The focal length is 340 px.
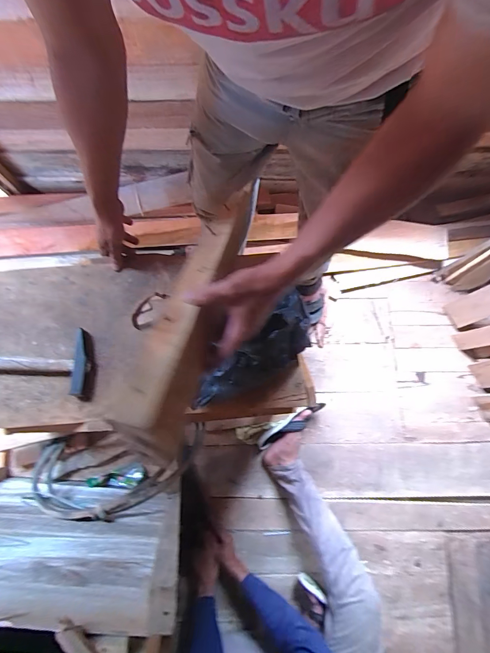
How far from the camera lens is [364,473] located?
1219 millimetres

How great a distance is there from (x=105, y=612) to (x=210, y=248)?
0.514 m

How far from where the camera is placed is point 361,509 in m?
1.203

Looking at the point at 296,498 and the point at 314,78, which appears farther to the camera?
the point at 296,498

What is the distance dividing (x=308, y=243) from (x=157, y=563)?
0.494 m

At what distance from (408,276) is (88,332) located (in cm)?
122.9

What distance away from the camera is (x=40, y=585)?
495 millimetres

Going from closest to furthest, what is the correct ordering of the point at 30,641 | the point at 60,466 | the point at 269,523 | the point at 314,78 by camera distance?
the point at 314,78, the point at 30,641, the point at 60,466, the point at 269,523

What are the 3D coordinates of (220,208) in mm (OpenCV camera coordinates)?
(-58, -254, 714)

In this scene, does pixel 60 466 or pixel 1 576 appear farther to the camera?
pixel 60 466

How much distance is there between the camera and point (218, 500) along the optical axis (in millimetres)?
1135

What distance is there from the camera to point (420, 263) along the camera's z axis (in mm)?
1387

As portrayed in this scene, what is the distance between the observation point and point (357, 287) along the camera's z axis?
1.366m

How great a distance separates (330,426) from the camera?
4.055 feet

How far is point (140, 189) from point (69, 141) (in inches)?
9.89

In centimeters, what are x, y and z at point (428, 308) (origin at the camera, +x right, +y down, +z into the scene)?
(69.3, -7.4, 138.0)

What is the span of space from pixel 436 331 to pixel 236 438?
851 millimetres

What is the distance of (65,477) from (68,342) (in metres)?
0.702

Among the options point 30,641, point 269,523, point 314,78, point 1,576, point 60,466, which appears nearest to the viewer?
point 314,78

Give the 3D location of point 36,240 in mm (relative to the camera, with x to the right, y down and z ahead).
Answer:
(-711, -293, 1063)

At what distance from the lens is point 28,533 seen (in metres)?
0.667

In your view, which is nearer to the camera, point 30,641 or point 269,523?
point 30,641

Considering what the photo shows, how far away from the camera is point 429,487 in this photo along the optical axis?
48.82 inches
